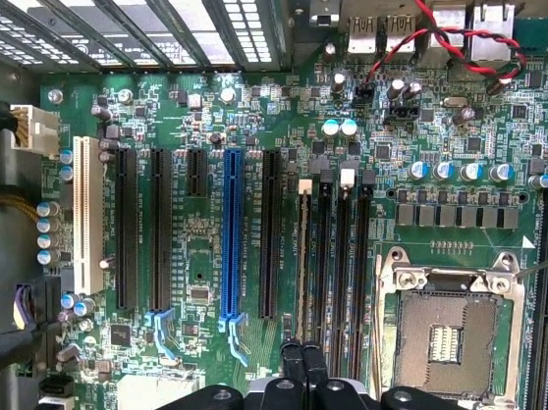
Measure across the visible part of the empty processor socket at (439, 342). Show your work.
Physical size ≈ 4.9 cm
Opposite edges: (396, 339), (491, 347)
Size in pixels = sqrt((491 - 396)^2 + (347 - 339)^2) = 95 px
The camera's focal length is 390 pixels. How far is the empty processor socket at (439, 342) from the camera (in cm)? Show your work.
Distance from the camera = focal length * physical size / size in pixels = 390 * 4.9 / 95 = 20.1 cm
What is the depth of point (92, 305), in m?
0.23
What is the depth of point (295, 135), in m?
0.21
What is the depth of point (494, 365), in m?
0.20
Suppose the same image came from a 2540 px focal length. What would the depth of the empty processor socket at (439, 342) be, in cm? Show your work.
Distance from the camera = focal length * physical size / size in pixels = 2540 * 4.9 / 95 = 131.0 cm
